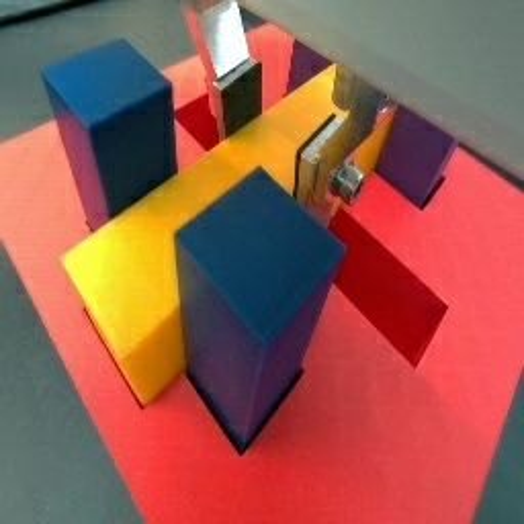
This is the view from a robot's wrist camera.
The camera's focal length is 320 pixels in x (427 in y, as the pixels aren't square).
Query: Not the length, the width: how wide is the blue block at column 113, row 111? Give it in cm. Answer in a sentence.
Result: The width of the blue block at column 113, row 111 is 3.8 cm.
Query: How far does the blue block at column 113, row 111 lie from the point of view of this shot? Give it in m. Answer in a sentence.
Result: The estimated depth of the blue block at column 113, row 111 from the camera is 0.094 m.
